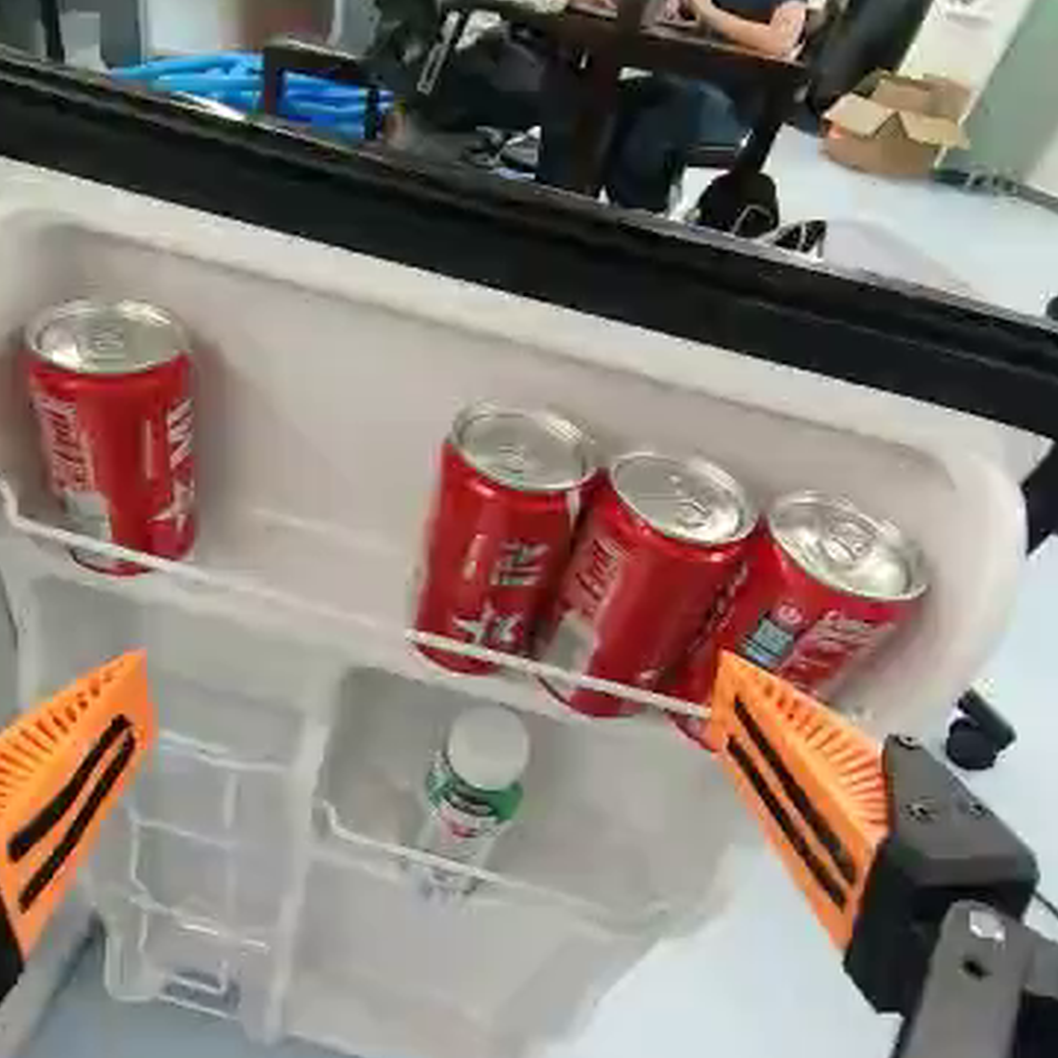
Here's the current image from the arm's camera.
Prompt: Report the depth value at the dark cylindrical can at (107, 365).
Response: 24.8 cm.

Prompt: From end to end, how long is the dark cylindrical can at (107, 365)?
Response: 9.3 cm.

